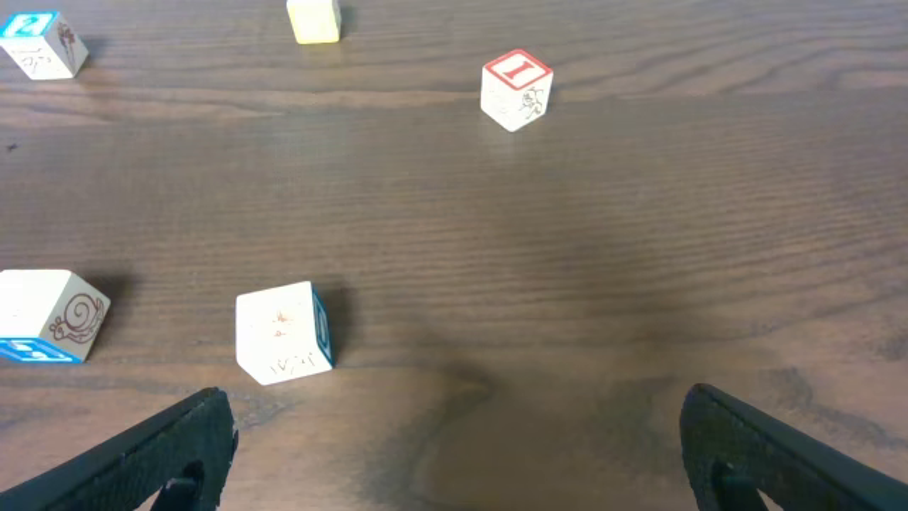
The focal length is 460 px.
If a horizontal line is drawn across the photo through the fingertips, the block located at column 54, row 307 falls above it.
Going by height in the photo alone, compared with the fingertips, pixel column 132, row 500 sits lower.
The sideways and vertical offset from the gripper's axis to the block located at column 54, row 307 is 15.8 cm left and 2.4 cm down.
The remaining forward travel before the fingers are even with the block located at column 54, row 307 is 8.4 cm.
